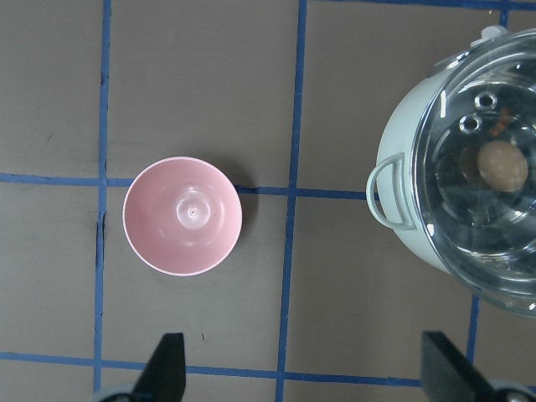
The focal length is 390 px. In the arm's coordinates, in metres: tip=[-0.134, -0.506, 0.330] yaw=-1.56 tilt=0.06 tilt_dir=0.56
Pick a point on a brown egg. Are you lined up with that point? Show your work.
Brown egg: at (503, 167)
Where the gripper would land: (288, 233)
Gap right in the picture ≈ 0.236 m
Gap up in the picture ≈ 0.077 m
Picture right, in the arm's axes = (cos(yaw), sin(yaw)) = (cos(-1.56), sin(-1.56)) = (0.011, -1.000)
Picture up, in the arm's axes = (-sin(yaw), cos(yaw)) = (1.000, 0.011)
Move = gap right × picture right + gap up × picture up = 0.236 × (0.011, -1.000) + 0.077 × (1.000, 0.011) = (0.080, -0.235) m
Goal = tip + move = (-0.134, -0.506) + (0.080, -0.235) = (-0.054, -0.741) m
Length of the move = √(0.080² + (-0.235)²) = 0.248 m
Lined up (within 0.02 m)? 0.248 ≥ 0.02, so no
